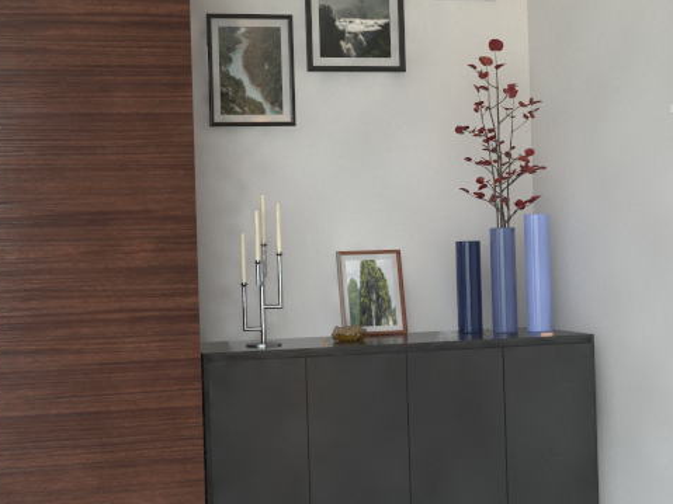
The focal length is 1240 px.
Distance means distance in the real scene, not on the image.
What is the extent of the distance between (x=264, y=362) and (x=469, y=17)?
4.39 feet

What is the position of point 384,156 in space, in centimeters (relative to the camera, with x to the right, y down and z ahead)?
(14, -29, 381)

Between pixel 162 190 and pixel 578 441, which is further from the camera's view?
pixel 578 441

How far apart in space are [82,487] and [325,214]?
1.14 m

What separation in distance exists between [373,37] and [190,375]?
1.25m

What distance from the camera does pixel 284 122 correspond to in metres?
3.70

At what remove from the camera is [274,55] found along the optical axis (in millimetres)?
3707

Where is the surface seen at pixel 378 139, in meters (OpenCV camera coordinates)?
(0.13, -0.34, 3.80)

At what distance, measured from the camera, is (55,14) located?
309cm

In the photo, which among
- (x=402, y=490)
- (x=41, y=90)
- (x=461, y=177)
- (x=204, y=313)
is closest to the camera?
(x=41, y=90)

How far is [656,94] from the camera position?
327 cm

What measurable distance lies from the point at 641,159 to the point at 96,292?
1474mm

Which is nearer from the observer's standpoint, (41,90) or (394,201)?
(41,90)

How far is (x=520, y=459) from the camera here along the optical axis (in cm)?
350

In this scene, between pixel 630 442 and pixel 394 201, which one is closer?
pixel 630 442

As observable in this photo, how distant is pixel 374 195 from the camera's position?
380 centimetres

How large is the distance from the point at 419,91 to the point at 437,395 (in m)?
0.98

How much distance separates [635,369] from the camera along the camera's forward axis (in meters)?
3.41

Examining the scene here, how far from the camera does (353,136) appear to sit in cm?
378

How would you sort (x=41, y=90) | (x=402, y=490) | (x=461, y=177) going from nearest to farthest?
(x=41, y=90) < (x=402, y=490) < (x=461, y=177)

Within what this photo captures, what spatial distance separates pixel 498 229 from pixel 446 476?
76 centimetres

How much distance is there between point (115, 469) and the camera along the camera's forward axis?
3.13 metres

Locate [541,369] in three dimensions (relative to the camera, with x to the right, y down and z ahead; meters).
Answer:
(0.57, 0.33, 3.52)
